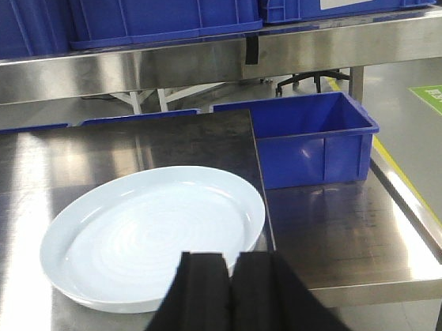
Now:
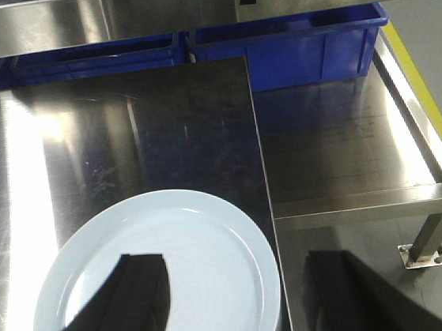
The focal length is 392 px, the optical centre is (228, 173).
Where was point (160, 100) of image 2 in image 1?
[175, 131]
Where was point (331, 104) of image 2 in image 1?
[334, 200]
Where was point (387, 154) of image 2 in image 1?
[390, 240]
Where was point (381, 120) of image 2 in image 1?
[382, 213]
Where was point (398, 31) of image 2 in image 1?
[398, 163]
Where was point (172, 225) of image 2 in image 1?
[175, 194]
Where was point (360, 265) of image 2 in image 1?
on the gripper
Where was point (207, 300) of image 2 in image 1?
[200, 235]
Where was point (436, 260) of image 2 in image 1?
out of view
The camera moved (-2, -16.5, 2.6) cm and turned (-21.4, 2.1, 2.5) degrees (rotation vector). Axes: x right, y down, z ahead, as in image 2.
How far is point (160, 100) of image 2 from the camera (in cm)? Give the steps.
In image 1: (175, 131)
Lens distortion: small
With the camera's turn undone = (175, 131) rotated by (21.4, -2.1, -2.5) degrees = (147, -29)
Parallax in y = -29 - 100 = -129 px
Pixels from centre = -29 - 173 = -202 px
Depth = (focal length × move down - pixels from centre × move ahead) / parallax = (392 × (-16.5) - (-202) × 2.6) / (-129) = (-6468 - (-525.2)) / (-129) = -5942.8 / (-129) = 46.1 cm
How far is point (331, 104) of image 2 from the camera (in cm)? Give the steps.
In image 1: (334, 200)
Lens distortion: small
With the camera's turn undone = (334, 200) rotated by (21.4, -2.1, -2.5) degrees = (321, 46)
Parallax in y = 46 - 104 = -58 px
Pixels from centre = 46 - 173 = -127 px
Depth = (focal length × move down - pixels from centre × move ahead) / parallax = (392 × (-16.5) - (-127) × 2.6) / (-58) = (-6468 - (-330.2)) / (-58) = -6137.8 / (-58) = 105.8 cm
